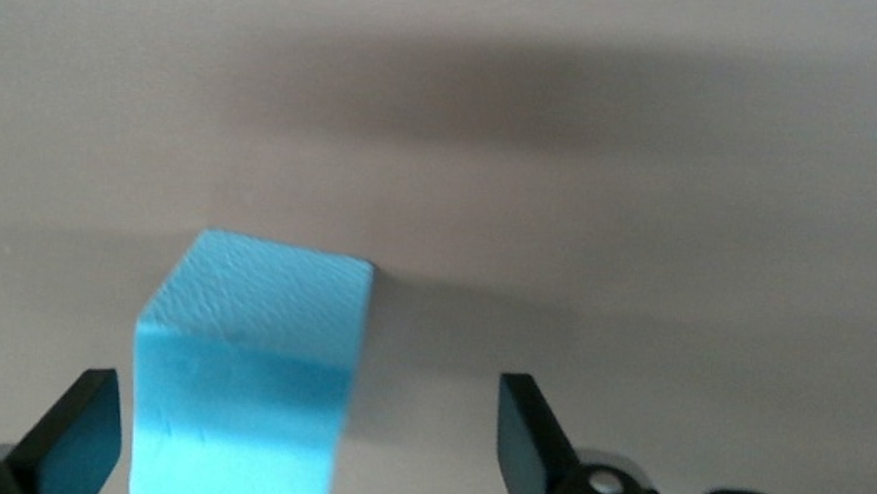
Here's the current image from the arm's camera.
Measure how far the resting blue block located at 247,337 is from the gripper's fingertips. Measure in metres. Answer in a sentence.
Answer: The distance separating the resting blue block located at 247,337 from the fingertips is 0.026 m.
